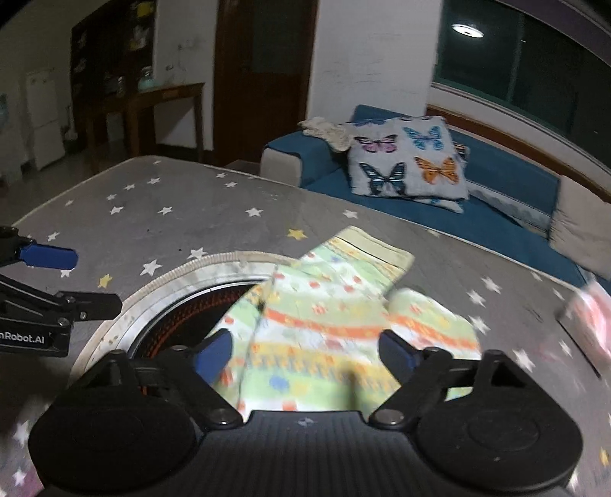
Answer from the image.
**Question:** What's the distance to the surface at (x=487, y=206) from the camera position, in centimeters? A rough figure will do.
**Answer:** 137 centimeters

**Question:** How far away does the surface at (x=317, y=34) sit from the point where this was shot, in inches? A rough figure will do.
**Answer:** 55 inches

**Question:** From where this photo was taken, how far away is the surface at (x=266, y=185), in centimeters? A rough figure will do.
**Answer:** 48 centimeters

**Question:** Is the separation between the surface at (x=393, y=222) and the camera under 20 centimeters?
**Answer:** no

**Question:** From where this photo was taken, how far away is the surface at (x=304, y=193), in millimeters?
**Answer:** 469 millimeters

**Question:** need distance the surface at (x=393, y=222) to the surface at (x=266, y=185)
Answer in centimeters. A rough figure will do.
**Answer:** 23 centimeters

